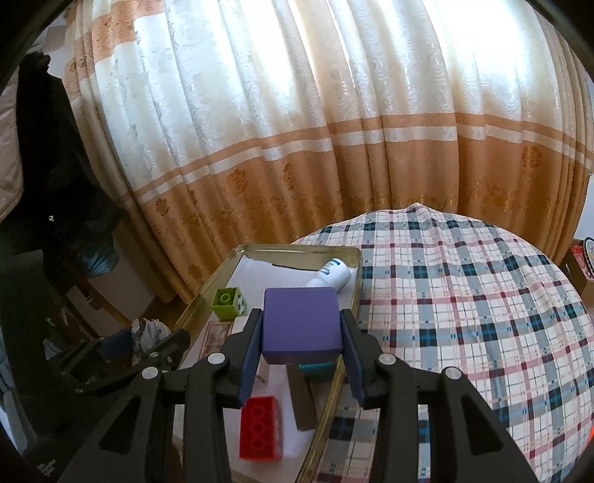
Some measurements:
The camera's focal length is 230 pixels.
- Looking at the purple block, how wide is it? Report lengths in m.
= 0.038
- How much distance separates the camera from the purple block? Report lengths in m.
= 0.105
- Between the metal tray and the plaid cloth, which is at greater depth?
= metal tray
